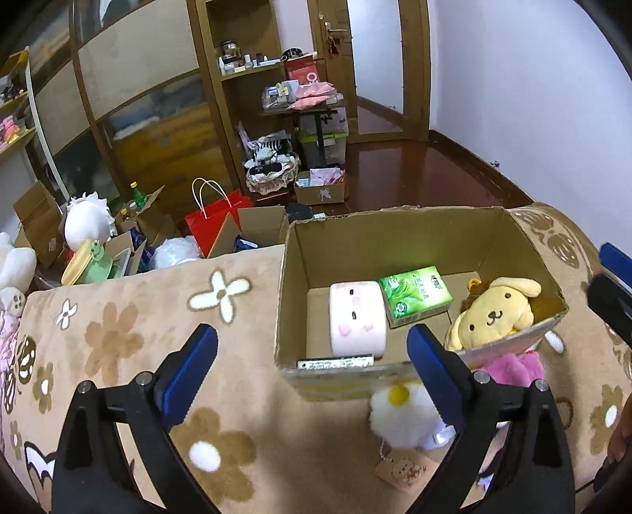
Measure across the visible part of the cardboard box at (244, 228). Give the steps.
Real size ≈ 22.0 cm
Endpoints: (218, 234), (287, 220)
Size in pixels = sqrt((287 - 218)^2 + (234 - 220)^2) = 70 px
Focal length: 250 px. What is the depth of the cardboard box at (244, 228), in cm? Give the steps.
Distance = focal length * real size / size in pixels = 250 * 22.0 / 70 = 78.6 cm
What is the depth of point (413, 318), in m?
0.241
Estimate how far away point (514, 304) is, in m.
0.163
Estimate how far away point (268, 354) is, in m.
0.253
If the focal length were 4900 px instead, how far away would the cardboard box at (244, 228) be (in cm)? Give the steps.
Distance = focal length * real size / size in pixels = 4900 * 22.0 / 70 = 1540.0 cm
